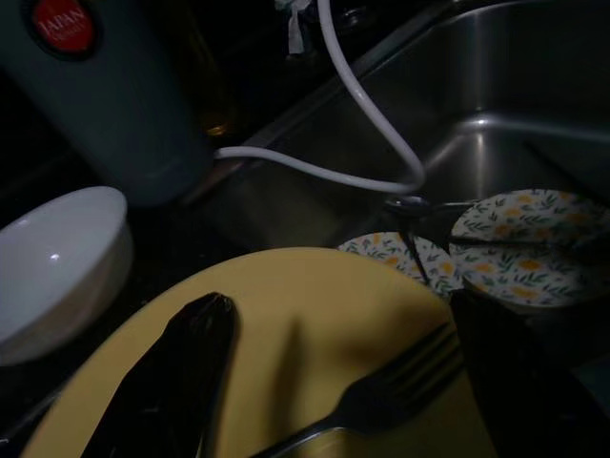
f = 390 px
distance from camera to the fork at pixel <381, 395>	13 cm
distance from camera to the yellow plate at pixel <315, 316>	16 cm
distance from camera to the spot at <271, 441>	14 cm
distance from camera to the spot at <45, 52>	27 cm
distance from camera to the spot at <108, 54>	29 cm
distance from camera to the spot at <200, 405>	8 cm
